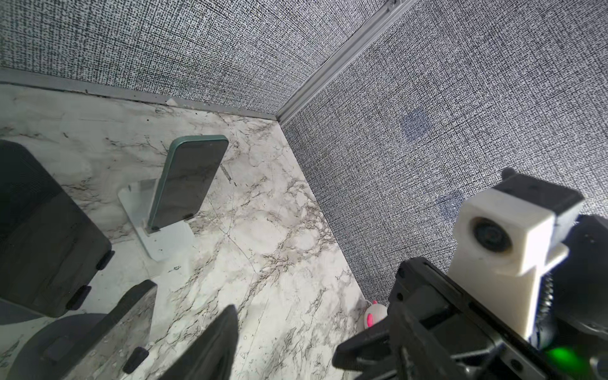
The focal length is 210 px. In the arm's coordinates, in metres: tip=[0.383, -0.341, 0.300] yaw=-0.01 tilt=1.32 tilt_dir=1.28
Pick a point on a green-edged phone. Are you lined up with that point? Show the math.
Green-edged phone: at (191, 184)
Spot straight below the gripper: (133, 365)
Gap right in the picture ≈ -0.035 m (as if seen from straight overhead; perspective puts the point's pixel right of the landing spot)
Gap up in the picture ≈ 0.171 m
Picture right, in the arm's axes = (cos(yaw), sin(yaw)) = (cos(-0.01), sin(-0.01)) = (1.000, -0.010)
Picture up, in the arm's axes = (-sin(yaw), cos(yaw)) = (0.010, 1.000)
Move = gap right · picture right + gap up · picture up = -0.035 · (1.000, -0.010) + 0.171 · (0.010, 1.000) = (-0.033, 0.171) m
Goal = tip + move = (0.383, -0.341) + (-0.033, 0.171) = (0.350, -0.170) m
Length of the move = √((-0.033)² + 0.171²) = 0.174 m
Lined up (within 0.02 m)? 0.174 ≥ 0.02, so no
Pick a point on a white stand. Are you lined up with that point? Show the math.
White stand: at (157, 237)
Spot straight below the gripper: (133, 365)
Gap right in the picture ≈ -0.026 m (as if seen from straight overhead; perspective puts the point's pixel right of the landing spot)
Gap up in the picture ≈ 0.141 m
Picture right, in the arm's axes = (cos(yaw), sin(yaw)) = (cos(-0.01), sin(-0.01)) = (1.000, -0.010)
Picture up, in the arm's axes = (-sin(yaw), cos(yaw)) = (0.010, 1.000)
Move = gap right · picture right + gap up · picture up = -0.026 · (1.000, -0.010) + 0.141 · (0.010, 1.000) = (-0.025, 0.141) m
Goal = tip + move = (0.383, -0.341) + (-0.025, 0.141) = (0.358, -0.200) m
Length of the move = √((-0.025)² + 0.141²) = 0.143 m
Lined up (within 0.02 m)? 0.143 ≥ 0.02, so no
